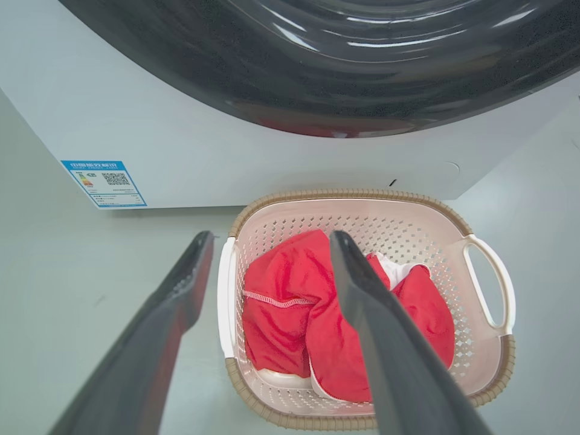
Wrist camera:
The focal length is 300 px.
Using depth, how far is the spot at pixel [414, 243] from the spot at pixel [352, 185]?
11.5 cm or so.

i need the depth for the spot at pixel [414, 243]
About 40.0 cm from the camera.

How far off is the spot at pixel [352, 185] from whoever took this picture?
44.0 cm or so.

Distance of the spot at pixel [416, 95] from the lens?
It's 27.0 cm away.

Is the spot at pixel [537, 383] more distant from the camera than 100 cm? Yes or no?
no

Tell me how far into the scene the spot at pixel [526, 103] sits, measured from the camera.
The depth is 32.9 cm.

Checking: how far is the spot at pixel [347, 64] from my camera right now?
24.5 cm.

